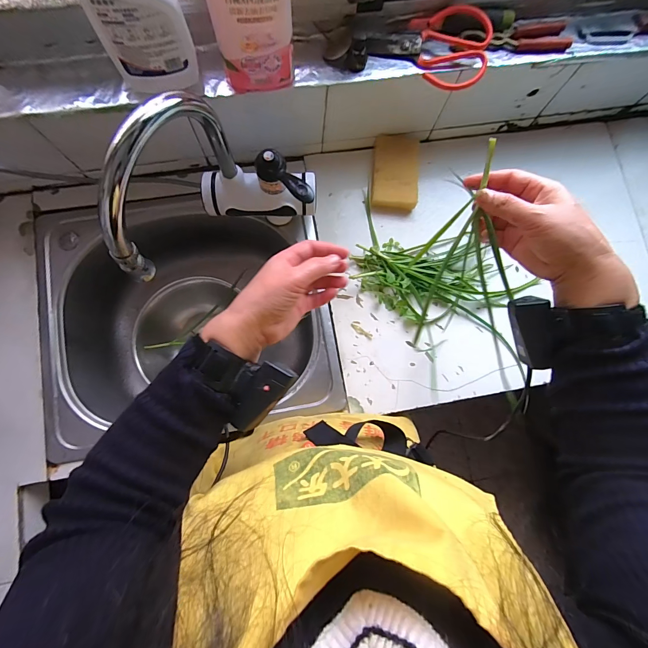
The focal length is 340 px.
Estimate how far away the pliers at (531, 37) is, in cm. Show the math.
Opposite edges: (490, 42), (572, 39)
Actual size across the line of sight ≈ 12.1 cm
Size in the image = sqrt((572 - 490)^2 + (42 - 39)^2) = 82 px
Depth = focal length * actual size / size in the image = 340 * 12.1 / 82 = 50.2 cm
